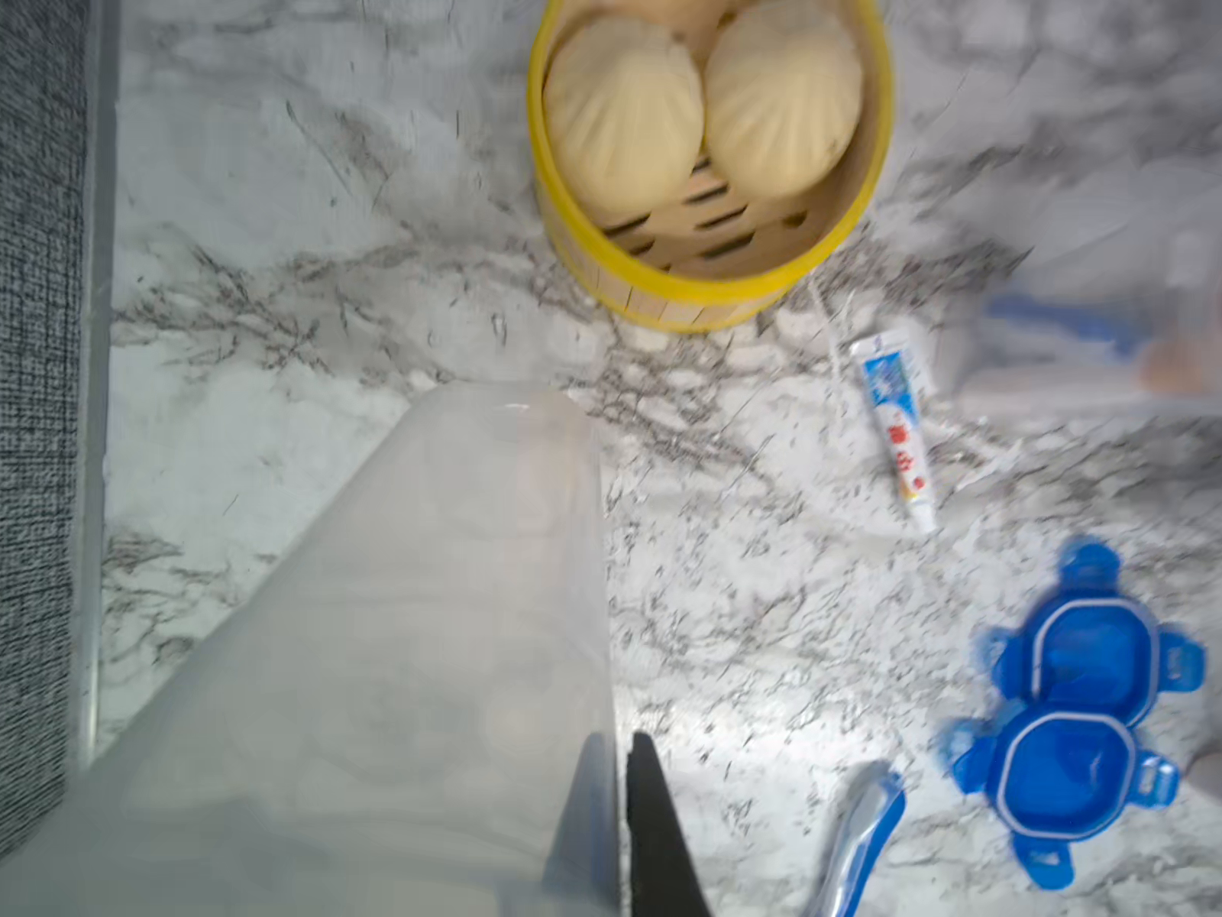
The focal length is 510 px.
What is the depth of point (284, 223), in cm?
26.7
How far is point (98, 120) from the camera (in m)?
0.260
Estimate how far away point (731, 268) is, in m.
0.256
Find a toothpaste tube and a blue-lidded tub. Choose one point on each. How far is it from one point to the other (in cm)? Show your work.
Toothpaste tube: at (883, 354), depth ≈ 28.6 cm
Blue-lidded tub: at (1091, 657), depth ≈ 29.8 cm
Difference in the image plane ≈ 20.7 cm
Depth difference = 29.8 - 28.6 = 1.2 cm
Straight-line distance = √(difference in the image plane² + depth difference²) = √(20.7² + 1.2²) = 20.7 cm
